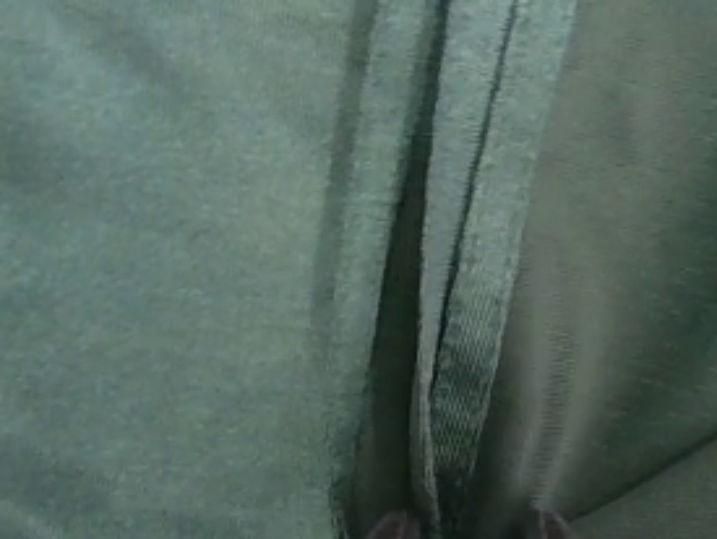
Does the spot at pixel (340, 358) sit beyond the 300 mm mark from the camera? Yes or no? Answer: no
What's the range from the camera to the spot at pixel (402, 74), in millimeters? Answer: 140 mm
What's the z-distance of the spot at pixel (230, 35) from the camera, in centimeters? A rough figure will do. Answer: 14 cm
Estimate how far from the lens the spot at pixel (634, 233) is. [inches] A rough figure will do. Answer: 6 in
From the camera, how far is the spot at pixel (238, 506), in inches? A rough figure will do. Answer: 6 in
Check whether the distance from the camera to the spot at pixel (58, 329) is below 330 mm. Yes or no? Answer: yes
